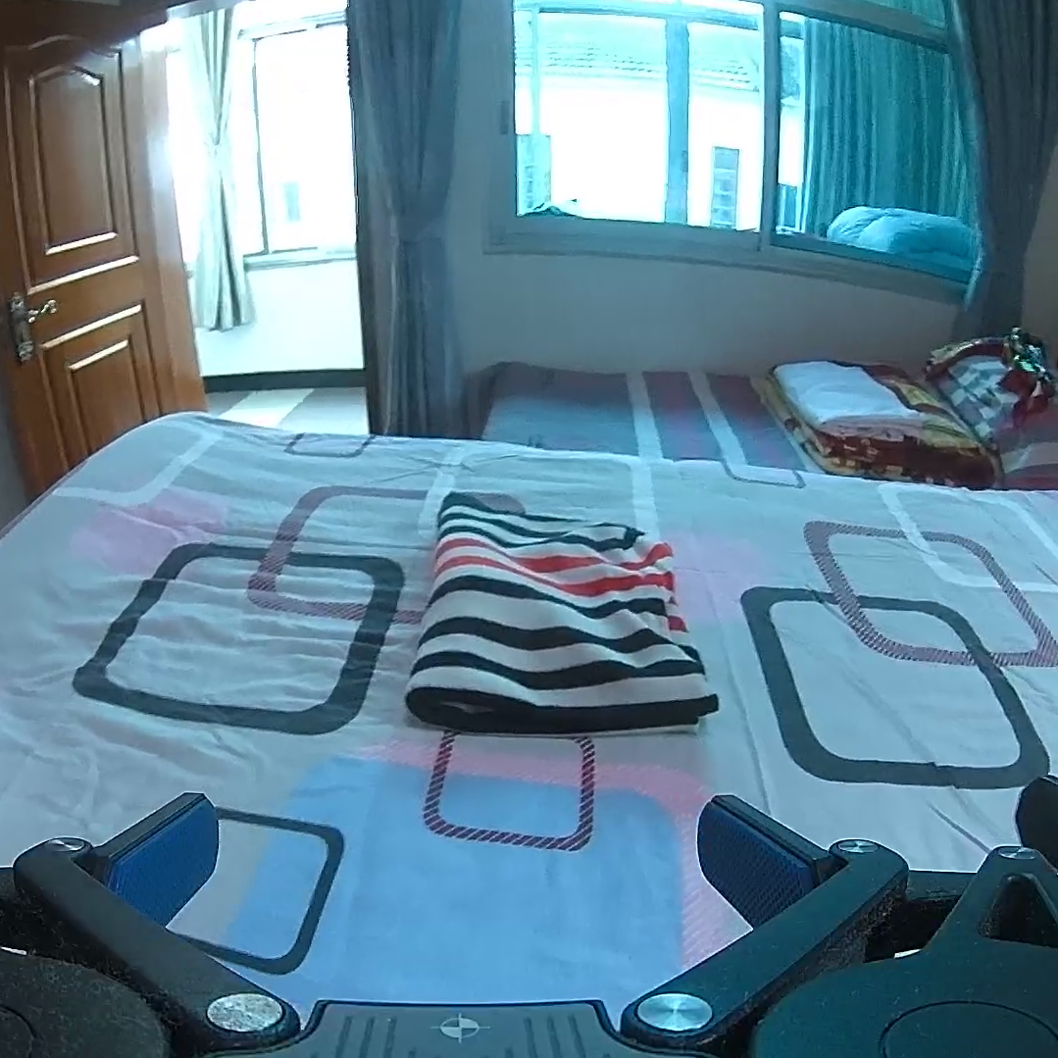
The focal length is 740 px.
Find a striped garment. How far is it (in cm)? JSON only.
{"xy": [552, 620], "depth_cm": 55.2}
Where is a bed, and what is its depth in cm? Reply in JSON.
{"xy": [900, 721], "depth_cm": 50.7}
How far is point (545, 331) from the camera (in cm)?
214.3
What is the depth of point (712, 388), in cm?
204.9
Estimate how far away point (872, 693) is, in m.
0.533
